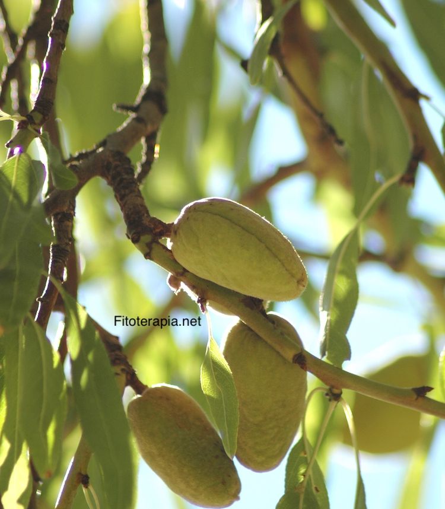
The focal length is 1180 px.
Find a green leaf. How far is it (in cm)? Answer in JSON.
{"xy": [41, 399], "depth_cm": 25.9}
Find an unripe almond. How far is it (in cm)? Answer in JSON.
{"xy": [264, 394], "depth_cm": 28.7}
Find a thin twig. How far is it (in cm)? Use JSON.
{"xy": [302, 94], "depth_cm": 39.3}
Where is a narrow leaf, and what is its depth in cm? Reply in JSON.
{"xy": [344, 286], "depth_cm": 33.1}
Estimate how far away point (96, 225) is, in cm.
51.8
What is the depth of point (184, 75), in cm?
48.5
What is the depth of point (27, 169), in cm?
26.7
